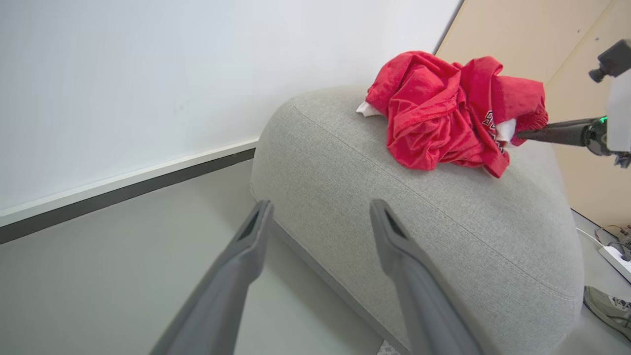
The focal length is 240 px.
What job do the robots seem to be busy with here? Handling a piece of clothing
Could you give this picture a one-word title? Laundry
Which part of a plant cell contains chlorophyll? The chloroplasts
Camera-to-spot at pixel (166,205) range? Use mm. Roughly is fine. 549mm.
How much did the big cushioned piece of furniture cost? I can't tell its price from the photo.
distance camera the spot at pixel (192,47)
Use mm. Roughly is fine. 446mm.
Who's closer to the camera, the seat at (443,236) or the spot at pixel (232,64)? The seat at (443,236).
